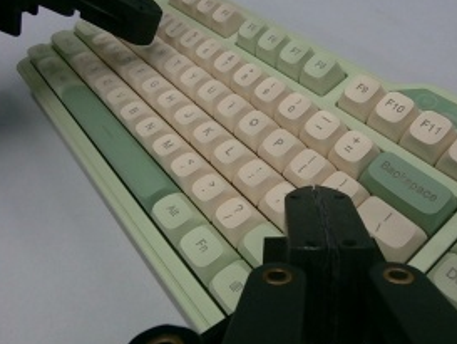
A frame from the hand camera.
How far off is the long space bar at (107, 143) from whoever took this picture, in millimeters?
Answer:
Depth: 189 millimeters.
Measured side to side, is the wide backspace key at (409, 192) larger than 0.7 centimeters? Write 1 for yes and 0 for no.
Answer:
1
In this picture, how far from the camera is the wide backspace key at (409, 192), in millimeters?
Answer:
Looks like 138 millimeters.
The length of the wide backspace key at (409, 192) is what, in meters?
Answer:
0.036 meters end to end.
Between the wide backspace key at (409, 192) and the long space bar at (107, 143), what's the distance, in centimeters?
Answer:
Best guess: 15.1 centimeters.
